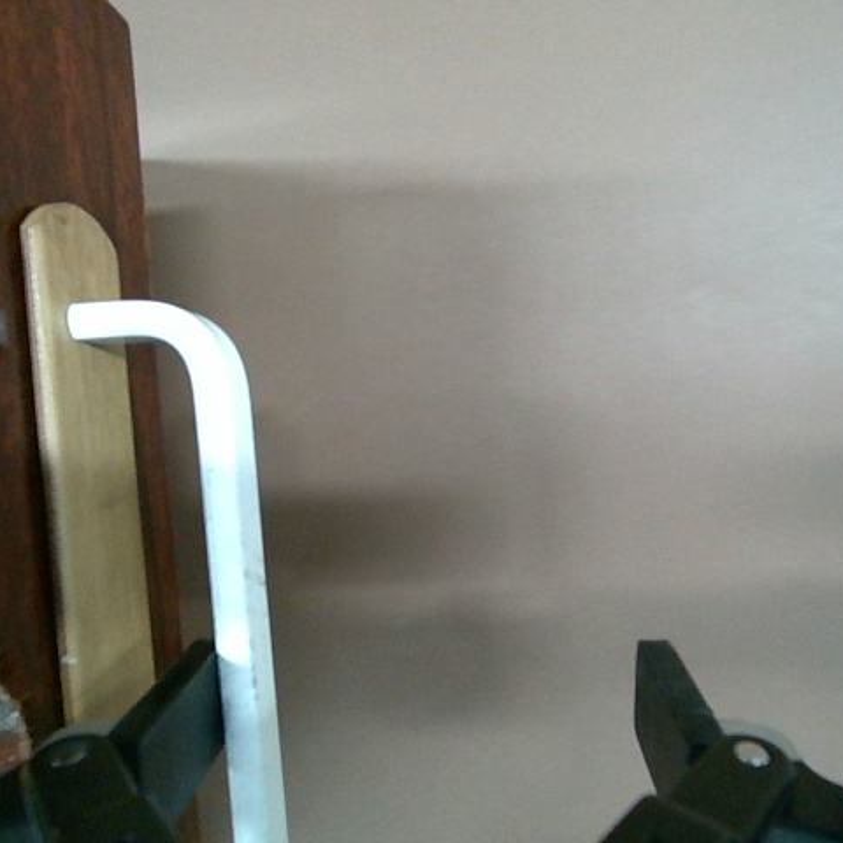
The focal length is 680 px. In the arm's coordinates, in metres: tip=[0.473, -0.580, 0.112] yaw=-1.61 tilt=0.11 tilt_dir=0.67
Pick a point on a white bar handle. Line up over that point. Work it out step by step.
White bar handle: pixel (218, 381)
Spot straight below the gripper: (476, 574)
Offset right in the image ≈ -0.041 m
Offset up in the image ≈ 0.073 m
Image right, in the arm's axes = (cos(yaw), sin(yaw)) = (cos(-1.61), sin(-1.61)) = (-0.039, -0.999)
Image up, in the arm's axes = (-sin(yaw), cos(yaw)) = (0.999, -0.039)
Move = offset right · image right + offset up · image up = -0.041 · (-0.039, -0.999) + 0.073 · (0.999, -0.039) = (0.075, 0.038) m
Target = tip + move = (0.473, -0.580) + (0.075, 0.038) = (0.548, -0.542) m
Distance to move = √(0.075² + 0.038²) = 0.084 m
Lined up to begin with (within 0.02 m)? 0.084 ≥ 0.02, so no
